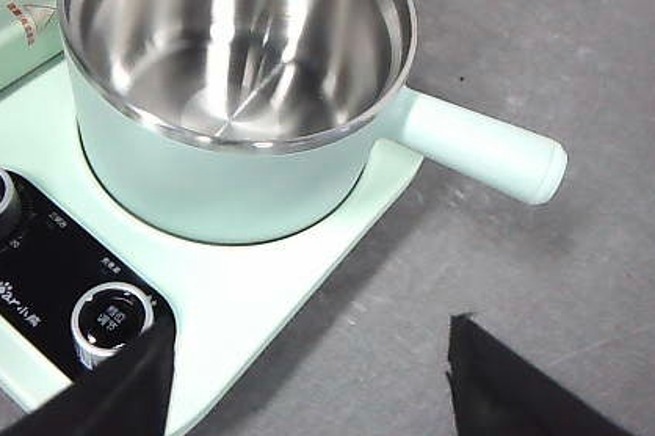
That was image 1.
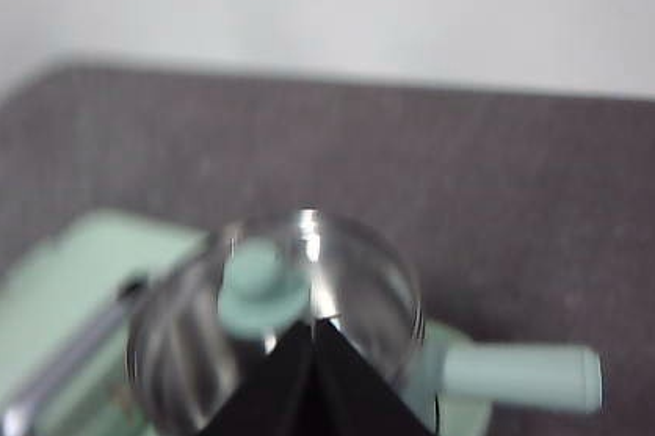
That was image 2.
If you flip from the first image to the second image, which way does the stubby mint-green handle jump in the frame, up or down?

Down.

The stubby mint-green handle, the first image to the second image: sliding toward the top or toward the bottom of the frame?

Toward the bottom.

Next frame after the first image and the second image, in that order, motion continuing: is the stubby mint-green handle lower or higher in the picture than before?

Lower.

